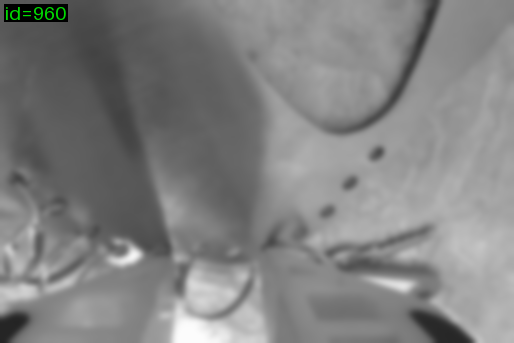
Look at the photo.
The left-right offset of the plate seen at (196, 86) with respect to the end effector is 0.005 m to the left.
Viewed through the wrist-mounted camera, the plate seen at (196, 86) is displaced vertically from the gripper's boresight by 0.046 m up.
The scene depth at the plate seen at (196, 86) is 0.077 m.
